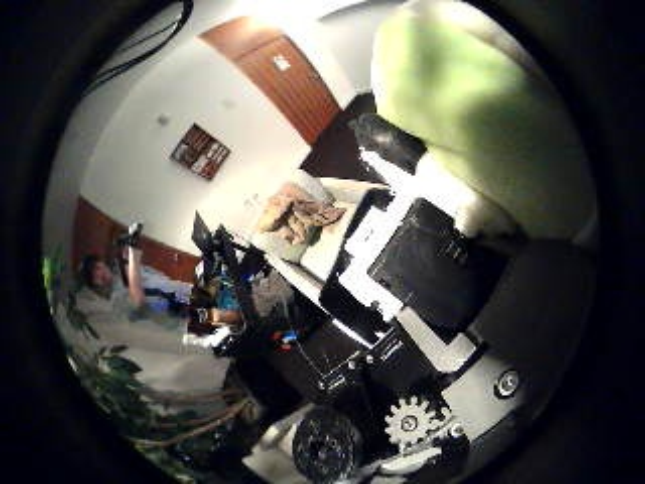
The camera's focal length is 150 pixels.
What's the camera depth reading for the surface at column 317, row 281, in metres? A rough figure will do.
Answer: 1.0 m
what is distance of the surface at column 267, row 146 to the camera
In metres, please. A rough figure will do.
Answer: 2.1 m
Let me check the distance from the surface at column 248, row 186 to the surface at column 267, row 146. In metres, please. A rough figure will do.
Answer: 0.7 m
